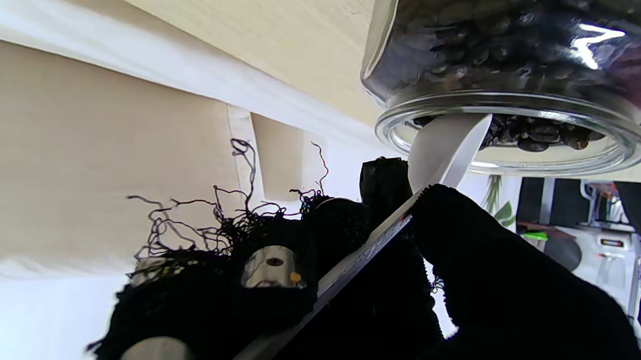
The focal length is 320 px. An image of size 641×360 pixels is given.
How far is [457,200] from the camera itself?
91 mm

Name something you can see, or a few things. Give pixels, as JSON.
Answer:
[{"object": "scoop", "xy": [447, 146]}]

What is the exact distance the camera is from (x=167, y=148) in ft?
1.204

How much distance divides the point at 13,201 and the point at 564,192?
2793 mm

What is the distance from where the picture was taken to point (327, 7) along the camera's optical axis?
284mm

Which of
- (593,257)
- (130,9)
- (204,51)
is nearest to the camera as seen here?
(130,9)

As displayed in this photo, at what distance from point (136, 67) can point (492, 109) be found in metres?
0.370

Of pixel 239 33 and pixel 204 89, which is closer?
pixel 239 33

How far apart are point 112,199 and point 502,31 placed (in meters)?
0.361

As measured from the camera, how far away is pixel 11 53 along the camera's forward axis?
0.290 meters

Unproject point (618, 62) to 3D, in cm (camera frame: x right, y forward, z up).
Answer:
(8.3, 8.4, 3.3)

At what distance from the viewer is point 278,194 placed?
46.5 centimetres

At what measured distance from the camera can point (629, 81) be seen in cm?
8.8

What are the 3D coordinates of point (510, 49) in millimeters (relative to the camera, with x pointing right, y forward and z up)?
(54, 89, 37)

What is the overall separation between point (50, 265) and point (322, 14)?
340 mm

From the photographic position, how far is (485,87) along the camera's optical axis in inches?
3.74

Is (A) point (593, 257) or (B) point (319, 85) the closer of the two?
(B) point (319, 85)

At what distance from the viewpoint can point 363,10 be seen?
27.4 cm
